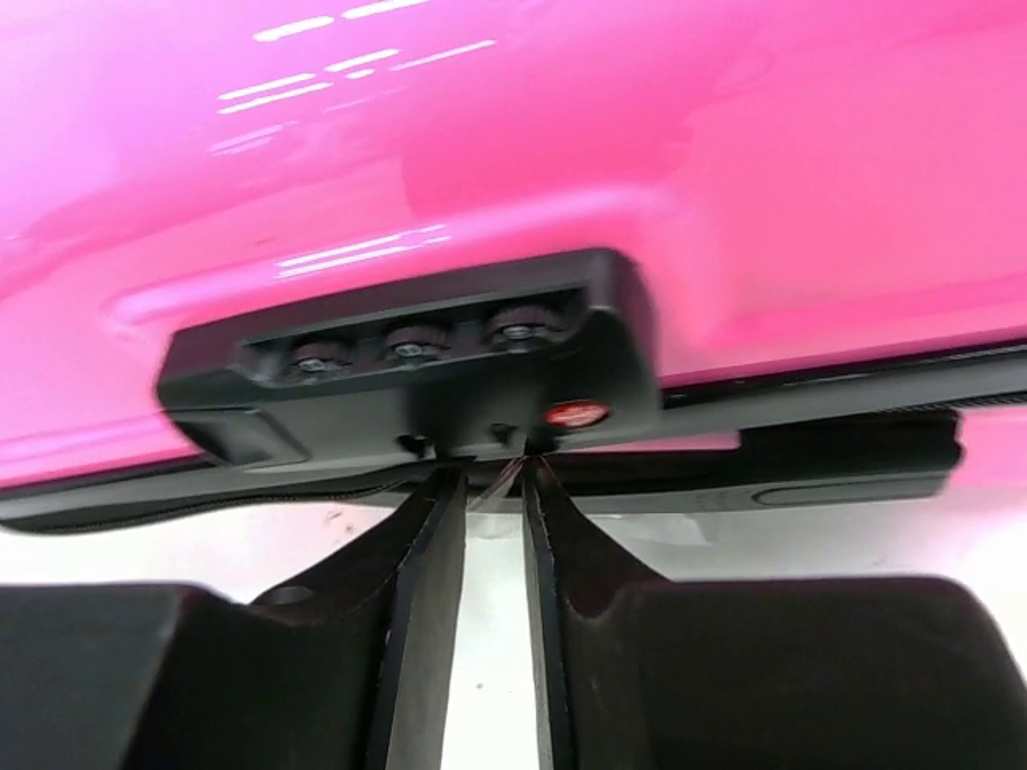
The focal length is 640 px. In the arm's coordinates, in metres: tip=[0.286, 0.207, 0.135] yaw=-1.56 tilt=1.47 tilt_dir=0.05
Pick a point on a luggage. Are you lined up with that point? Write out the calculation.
Luggage: at (337, 247)
Where the gripper would land if lowered straight down: (494, 471)
Error right in the image ≈ 0.003 m
Error up in the image ≈ 0.004 m
Image right, in the arm's axes = (cos(yaw), sin(yaw)) = (cos(-1.56), sin(-1.56)) = (0.011, -1.000)
Image up, in the arm's axes = (-sin(yaw), cos(yaw)) = (1.000, 0.011)
Move = error right × image right + error up × image up = 0.003 × (0.011, -1.000) + 0.004 × (1.000, 0.011) = (0.004, -0.003) m
New position = tip + move = (0.286, 0.207) + (0.004, -0.003) = (0.290, 0.204) m
Length of the move = √(0.004² + (-0.003)²) = 0.005 m
Lined up (within 0.02 m)? 0.005 < 0.02, so yes
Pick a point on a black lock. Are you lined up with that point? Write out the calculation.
Black lock: at (416, 360)
Where the gripper would land if lowered straight down: (494, 471)
Error right in the image ≈ 0.010 m (as if seen from straight overhead; perspective puts the point's pixel left of the landing spot)
Error up in the image ≈ -0.009 m (as if seen from straight overhead; perspective puts the point's pixel above the landing spot)
Image right, in the arm's axes = (cos(yaw), sin(yaw)) = (cos(-1.56), sin(-1.56)) = (0.011, -1.000)
Image up, in the arm's axes = (-sin(yaw), cos(yaw)) = (1.000, 0.011)
Move = error right × image right + error up × image up = 0.010 × (0.011, -1.000) + (-0.009) × (1.000, 0.011) = (-0.009, -0.010) m
New position = tip + move = (0.286, 0.207) + (-0.009, -0.010) = (0.277, 0.197) m
Length of the move = √((-0.009)² + (-0.010)²) = 0.013 m
Lined up (within 0.02 m)? 0.013 < 0.02, so yes
